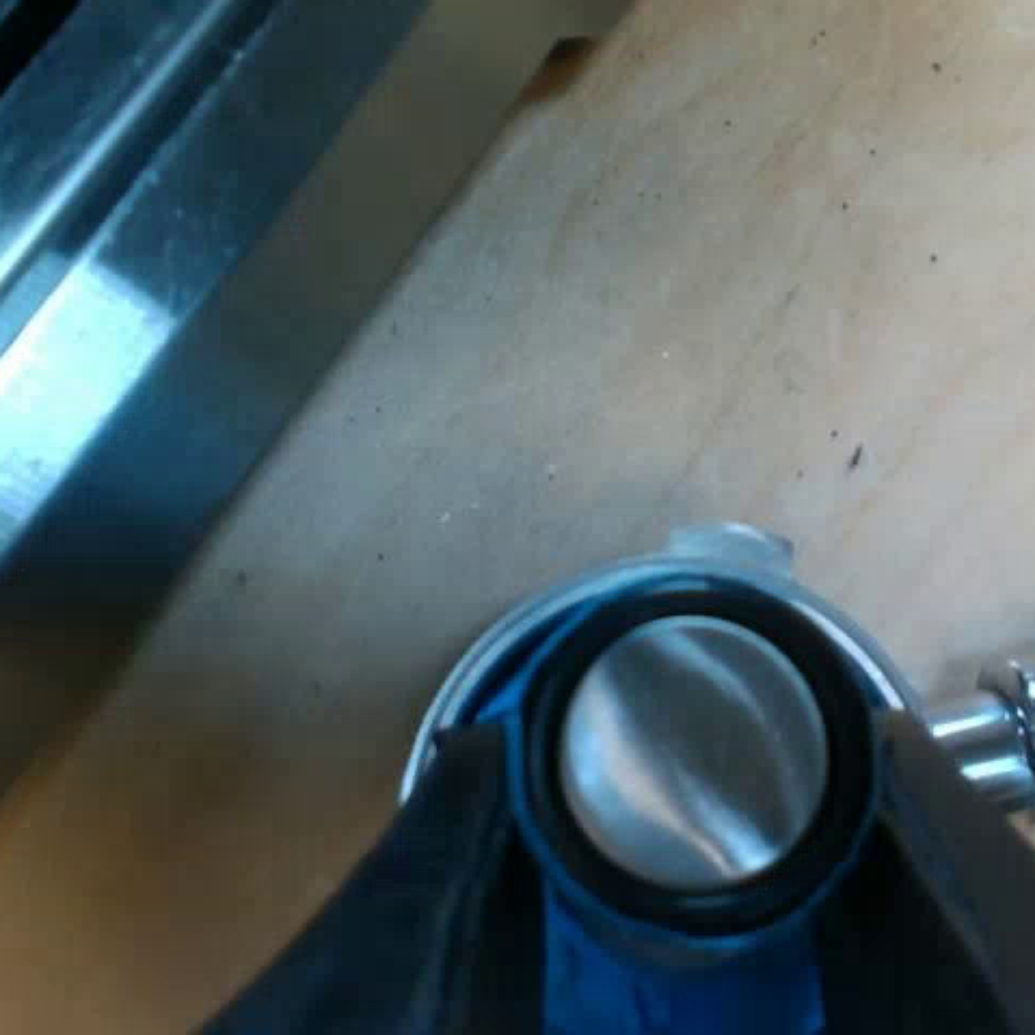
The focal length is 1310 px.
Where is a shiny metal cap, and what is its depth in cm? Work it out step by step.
Pixel: (694, 750)
Opposite edges: (597, 657), (788, 848)
Size in pixels = √((788 − 597)² + (848 − 657)²) = 270 px
Actual size ≈ 1.8 cm
Distance from the camera = focal length × actual size ÷ size in pixels = 1310 × 1.8 ÷ 270 = 8.7 cm
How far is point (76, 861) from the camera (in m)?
0.151
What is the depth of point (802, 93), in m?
0.174
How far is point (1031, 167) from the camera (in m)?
0.178
